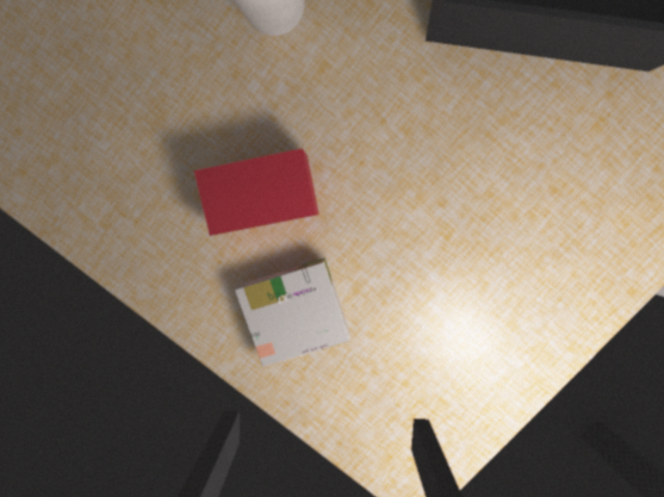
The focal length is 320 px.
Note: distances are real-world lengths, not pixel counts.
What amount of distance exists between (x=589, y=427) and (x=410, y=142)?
5.051 ft

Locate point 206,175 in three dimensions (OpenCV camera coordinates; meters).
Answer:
(-0.105, -0.061, 0.263)

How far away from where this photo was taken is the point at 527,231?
29.8 centimetres

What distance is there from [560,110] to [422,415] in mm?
318

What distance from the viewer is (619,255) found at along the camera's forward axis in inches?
11.74

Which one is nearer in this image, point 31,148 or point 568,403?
point 31,148

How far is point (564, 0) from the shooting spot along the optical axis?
0.27m

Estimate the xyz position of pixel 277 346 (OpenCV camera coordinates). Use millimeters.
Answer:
(-52, 91, 297)

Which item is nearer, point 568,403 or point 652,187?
point 652,187

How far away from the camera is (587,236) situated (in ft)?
0.97

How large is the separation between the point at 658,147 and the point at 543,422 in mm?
1334

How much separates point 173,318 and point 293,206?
0.577 ft

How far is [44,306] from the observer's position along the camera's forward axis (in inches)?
49.00

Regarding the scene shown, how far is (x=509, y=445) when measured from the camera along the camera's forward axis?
1260 millimetres

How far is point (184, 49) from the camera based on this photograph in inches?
11.24

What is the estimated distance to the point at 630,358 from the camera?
119.7cm

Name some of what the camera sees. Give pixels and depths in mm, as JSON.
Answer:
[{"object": "box", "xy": [293, 312], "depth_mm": 292}, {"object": "block", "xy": [256, 192], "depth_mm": 264}]
